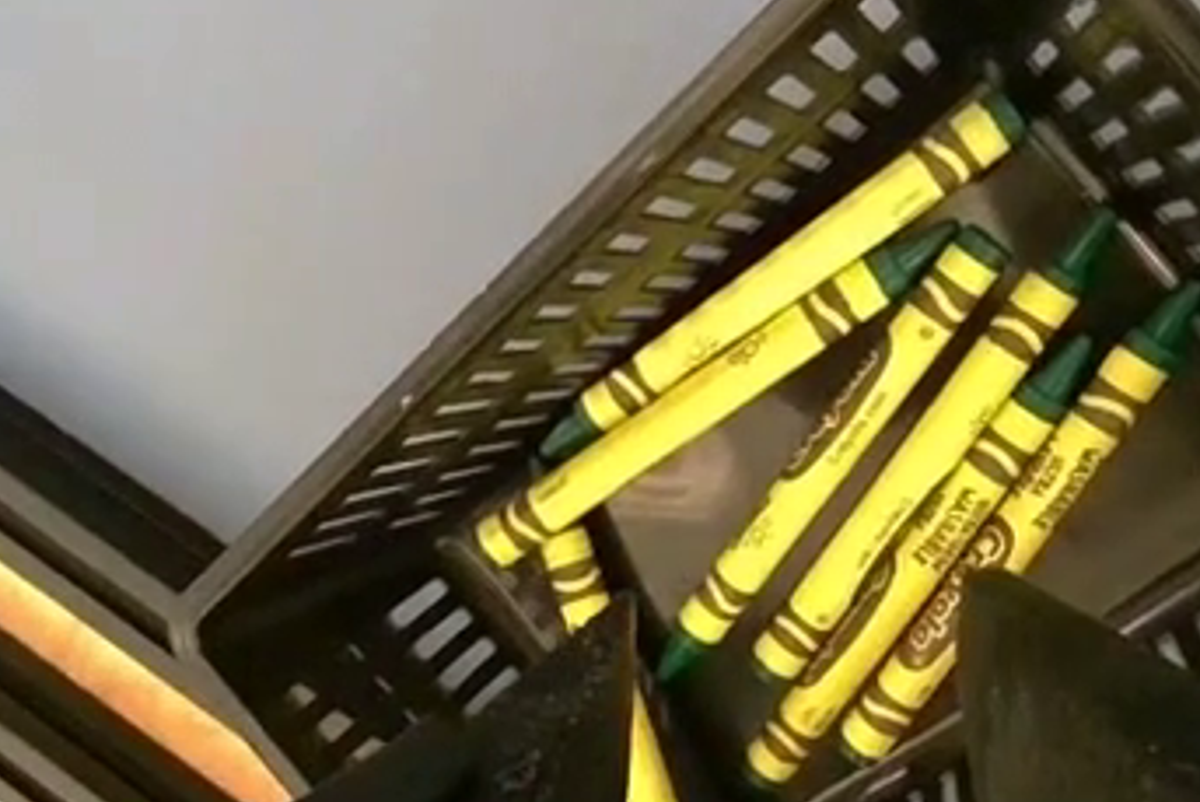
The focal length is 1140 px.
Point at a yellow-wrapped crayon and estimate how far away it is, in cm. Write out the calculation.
Location: (907, 576)
Endpoints: (753, 777), (1087, 340)
Apparent size = √((1087 - 753)² + (777 - 340)²) = 550 px
True size ≈ 8.9 cm
Distance = focal length × true size / apparent size = 1140 × 8.9 / 550 = 18.4 cm
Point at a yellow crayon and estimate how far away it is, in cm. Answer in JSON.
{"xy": [876, 278], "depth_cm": 17.2}
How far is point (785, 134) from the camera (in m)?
0.15
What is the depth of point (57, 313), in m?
0.23
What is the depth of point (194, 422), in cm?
22.5
